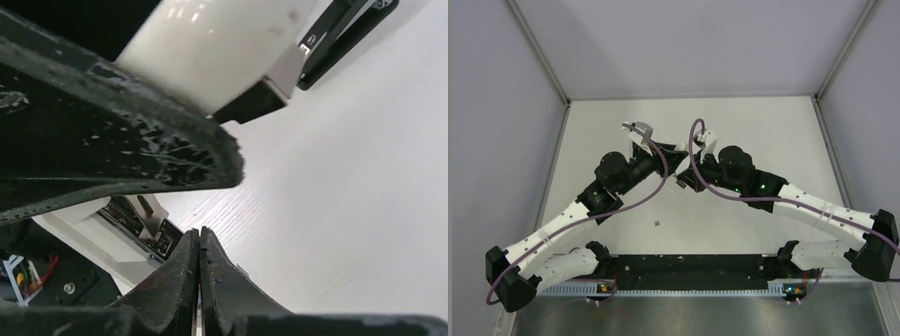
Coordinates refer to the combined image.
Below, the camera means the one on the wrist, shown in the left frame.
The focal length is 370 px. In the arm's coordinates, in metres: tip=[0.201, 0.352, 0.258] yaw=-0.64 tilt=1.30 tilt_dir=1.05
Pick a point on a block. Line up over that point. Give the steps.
Block: pixel (223, 28)
Spot straight below the gripper: (199, 237)
Gap right in the picture ≈ 0.045 m
Gap up in the picture ≈ -0.002 m
Picture right, in the arm's axes = (cos(yaw), sin(yaw)) = (cos(-0.64), sin(-0.64)) = (0.802, -0.597)
Picture up, in the arm's axes = (-sin(yaw), cos(yaw)) = (0.597, 0.802)
Move = gap right × picture right + gap up × picture up = 0.045 × (0.802, -0.597) + (-0.002) × (0.597, 0.802) = (0.035, -0.028) m
New position = tip + move = (0.201, 0.352) + (0.035, -0.028) = (0.236, 0.324) m
Length of the move = √(0.035² + (-0.028)²) = 0.045 m
Already lined up (within 0.02 m)? 0.045 ≥ 0.02, so no
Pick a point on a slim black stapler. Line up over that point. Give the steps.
Slim black stapler: pixel (350, 8)
Spot straight below the gripper: (199, 237)
Gap right in the picture ≈ 0.088 m
Gap up in the picture ≈ 0.276 m
Picture right, in the arm's axes = (cos(yaw), sin(yaw)) = (cos(-0.64), sin(-0.64)) = (0.802, -0.597)
Picture up, in the arm's axes = (-sin(yaw), cos(yaw)) = (0.597, 0.802)
Move = gap right × picture right + gap up × picture up = 0.088 × (0.802, -0.597) + 0.276 × (0.597, 0.802) = (0.235, 0.169) m
New position = tip + move = (0.201, 0.352) + (0.235, 0.169) = (0.436, 0.521) m
Length of the move = √(0.235² + 0.169²) = 0.289 m
Already lined up (within 0.02 m)? 0.289 ≥ 0.02, so no
